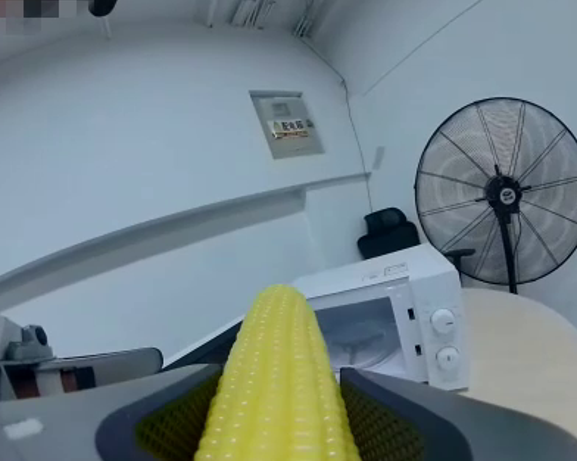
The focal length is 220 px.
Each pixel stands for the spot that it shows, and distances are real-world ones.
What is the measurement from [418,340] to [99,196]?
1.417 m

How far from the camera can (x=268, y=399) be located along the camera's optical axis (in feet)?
0.192

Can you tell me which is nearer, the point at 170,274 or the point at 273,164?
the point at 170,274

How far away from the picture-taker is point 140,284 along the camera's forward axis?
1063 millimetres

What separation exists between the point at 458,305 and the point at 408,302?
0.089 meters

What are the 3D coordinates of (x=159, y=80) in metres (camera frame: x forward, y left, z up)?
(1.197, 0.806, 0.990)

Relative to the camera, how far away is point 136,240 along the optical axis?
1.103 metres

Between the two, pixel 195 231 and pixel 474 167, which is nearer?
pixel 474 167

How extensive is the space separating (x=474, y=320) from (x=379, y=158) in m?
1.491

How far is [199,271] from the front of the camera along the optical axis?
1.218 meters

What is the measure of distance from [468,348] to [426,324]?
0.316ft

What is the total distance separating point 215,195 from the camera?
1208 millimetres

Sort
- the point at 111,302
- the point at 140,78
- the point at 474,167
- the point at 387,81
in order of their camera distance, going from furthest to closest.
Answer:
the point at 387,81 → the point at 140,78 → the point at 111,302 → the point at 474,167

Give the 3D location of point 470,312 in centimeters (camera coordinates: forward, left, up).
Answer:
(54.7, -56.9, -23.7)

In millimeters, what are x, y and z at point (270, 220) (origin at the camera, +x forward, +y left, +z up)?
(1477, 122, 70)

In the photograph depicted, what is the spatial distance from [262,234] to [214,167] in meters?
0.511

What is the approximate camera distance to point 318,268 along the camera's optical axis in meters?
1.554

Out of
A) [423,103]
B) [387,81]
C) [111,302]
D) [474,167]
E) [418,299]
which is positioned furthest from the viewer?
[387,81]

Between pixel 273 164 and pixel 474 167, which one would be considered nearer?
pixel 474 167

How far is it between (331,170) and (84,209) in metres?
1.550

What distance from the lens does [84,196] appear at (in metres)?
0.910

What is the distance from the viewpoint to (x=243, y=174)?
1.305m

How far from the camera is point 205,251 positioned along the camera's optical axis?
125.9cm
